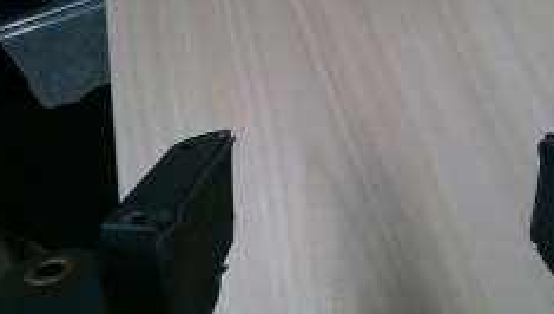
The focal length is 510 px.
In terms of depth, which comes first from the camera: the spot at column 262, row 57 or the spot at column 173, row 244? The spot at column 173, row 244.
Say the depth of the spot at column 43, row 216. A rough figure will do. Don't use digits. Thirty centimetres.
camera to the spot at column 376, row 246 distance pls
A rough figure will do. Don't use digits. Sixteen centimetres.
